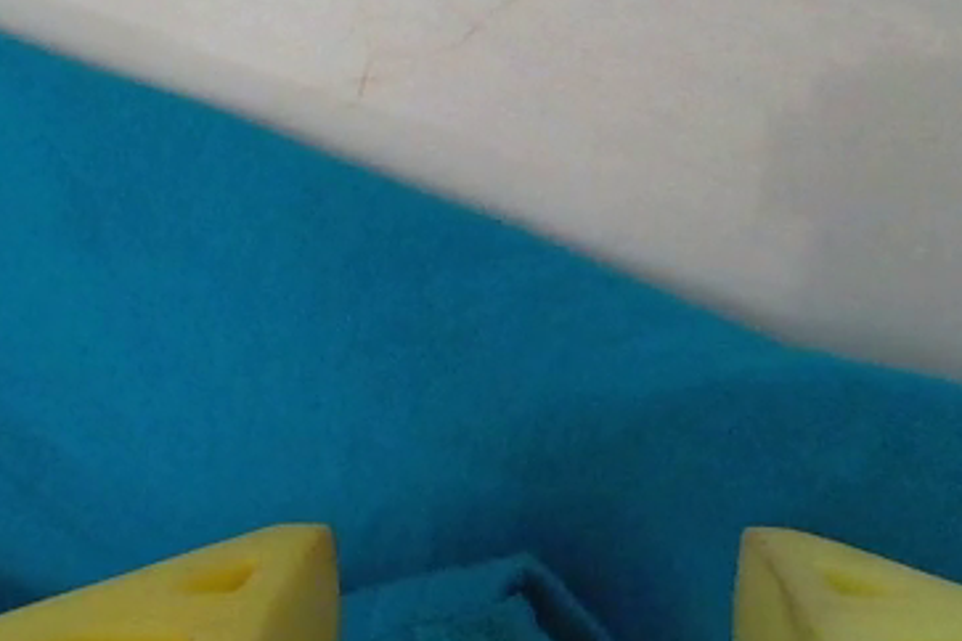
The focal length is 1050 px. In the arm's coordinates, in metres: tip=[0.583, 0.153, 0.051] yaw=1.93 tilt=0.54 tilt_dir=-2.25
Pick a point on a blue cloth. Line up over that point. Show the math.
Blue cloth: at (35, 324)
Where the gripper would land: (608, 491)
Gap right in the image ≈ -0.083 m
Gap up in the image ≈ 0.016 m
Image right, in the arm's axes = (cos(yaw), sin(yaw)) = (cos(1.93), sin(1.93)) = (-0.352, 0.936)
Image up, in the arm's axes = (-sin(yaw), cos(yaw)) = (-0.936, -0.352)
Move = gap right × image right + gap up × image up = -0.083 × (-0.352, 0.936) + 0.016 × (-0.936, -0.352) = (0.014, -0.083) m
Target = tip + move = (0.583, 0.153) + (0.014, -0.083) = (0.597, 0.070) m
Distance to move = √(0.014² + (-0.083)²) = 0.084 m
Already lined up (within 0.02 m)? 0.084 ≥ 0.02, so no
